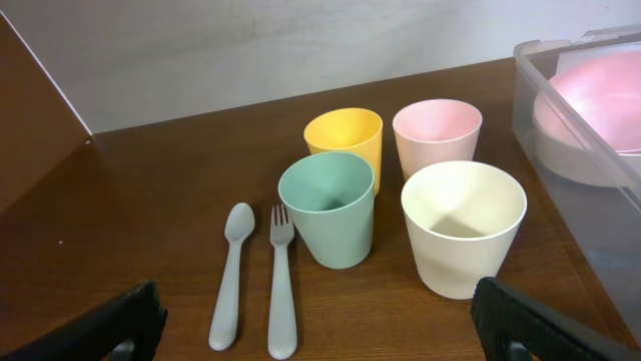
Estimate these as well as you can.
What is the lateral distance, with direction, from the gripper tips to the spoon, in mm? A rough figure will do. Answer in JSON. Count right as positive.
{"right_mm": -87}
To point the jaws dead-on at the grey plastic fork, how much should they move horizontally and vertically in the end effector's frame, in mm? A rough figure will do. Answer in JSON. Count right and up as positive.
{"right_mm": -28, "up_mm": -142}
